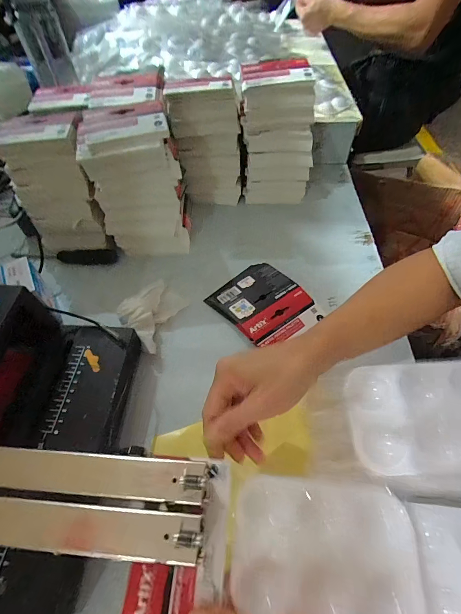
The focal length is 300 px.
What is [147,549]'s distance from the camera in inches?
7.24

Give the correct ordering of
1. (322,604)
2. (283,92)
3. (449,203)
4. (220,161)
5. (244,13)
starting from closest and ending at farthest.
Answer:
(322,604) < (283,92) < (220,161) < (244,13) < (449,203)

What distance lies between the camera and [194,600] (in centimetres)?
20.1

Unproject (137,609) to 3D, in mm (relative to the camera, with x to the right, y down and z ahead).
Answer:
(-60, 194, 196)

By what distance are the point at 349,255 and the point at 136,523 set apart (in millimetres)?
443

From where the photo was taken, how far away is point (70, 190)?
0.423m

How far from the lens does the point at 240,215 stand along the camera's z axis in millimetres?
550

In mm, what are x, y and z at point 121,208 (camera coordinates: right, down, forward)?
(-151, -137, 421)

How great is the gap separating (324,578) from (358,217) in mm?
494

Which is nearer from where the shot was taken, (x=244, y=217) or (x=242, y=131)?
(x=242, y=131)

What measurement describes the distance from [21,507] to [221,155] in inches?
19.52

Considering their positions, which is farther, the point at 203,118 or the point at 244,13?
the point at 244,13

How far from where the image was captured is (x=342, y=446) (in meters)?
0.247

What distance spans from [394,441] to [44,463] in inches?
10.35

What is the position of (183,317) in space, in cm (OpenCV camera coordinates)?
(-6.3, 1.4, 41.3)

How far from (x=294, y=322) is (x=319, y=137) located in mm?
403

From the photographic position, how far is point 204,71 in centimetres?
52.6

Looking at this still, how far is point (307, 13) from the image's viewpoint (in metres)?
0.757

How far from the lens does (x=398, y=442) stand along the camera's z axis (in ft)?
0.789

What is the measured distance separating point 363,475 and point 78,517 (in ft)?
0.671

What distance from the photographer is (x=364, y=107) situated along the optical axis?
89.3cm

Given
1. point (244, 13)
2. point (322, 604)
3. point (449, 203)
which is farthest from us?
point (449, 203)

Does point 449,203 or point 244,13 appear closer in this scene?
point 244,13
